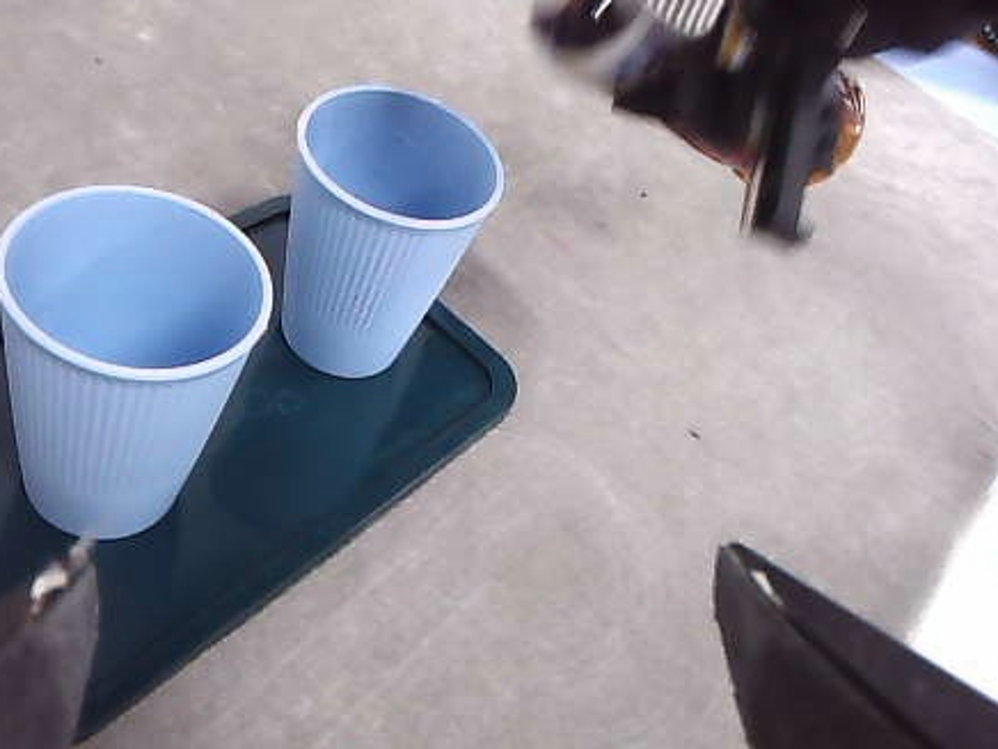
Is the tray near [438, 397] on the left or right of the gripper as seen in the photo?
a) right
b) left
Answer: a
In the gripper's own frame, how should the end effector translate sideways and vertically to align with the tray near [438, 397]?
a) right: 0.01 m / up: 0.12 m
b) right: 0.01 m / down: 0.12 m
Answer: b
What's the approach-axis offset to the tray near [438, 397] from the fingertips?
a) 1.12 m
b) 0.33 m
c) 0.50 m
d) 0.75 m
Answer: b
